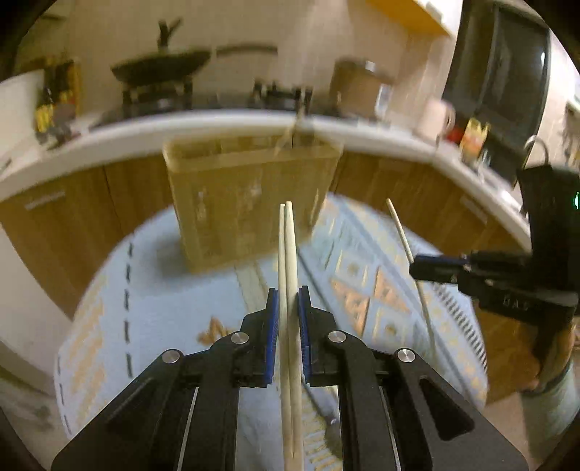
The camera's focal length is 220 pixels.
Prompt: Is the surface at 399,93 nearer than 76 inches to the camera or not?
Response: yes

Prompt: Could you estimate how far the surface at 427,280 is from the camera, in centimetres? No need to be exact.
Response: It's 13 centimetres away.

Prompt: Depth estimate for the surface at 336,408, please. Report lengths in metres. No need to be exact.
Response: 0.15 metres from the camera.

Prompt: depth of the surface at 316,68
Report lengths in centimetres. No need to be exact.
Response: I'd say 83 centimetres.

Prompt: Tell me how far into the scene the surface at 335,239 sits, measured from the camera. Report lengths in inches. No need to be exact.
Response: 13 inches, roughly.

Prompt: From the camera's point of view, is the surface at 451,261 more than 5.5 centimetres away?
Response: yes

